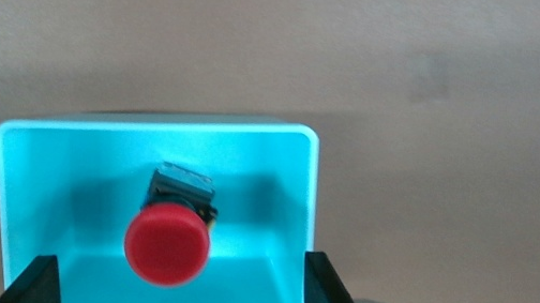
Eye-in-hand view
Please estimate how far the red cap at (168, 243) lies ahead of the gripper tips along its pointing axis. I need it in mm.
~18 millimeters
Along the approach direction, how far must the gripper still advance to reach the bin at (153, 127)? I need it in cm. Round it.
~3 centimeters
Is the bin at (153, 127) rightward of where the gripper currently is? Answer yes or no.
no
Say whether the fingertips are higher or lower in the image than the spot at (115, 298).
higher
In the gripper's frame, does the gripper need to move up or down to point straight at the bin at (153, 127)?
up
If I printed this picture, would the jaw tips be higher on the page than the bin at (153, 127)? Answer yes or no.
no
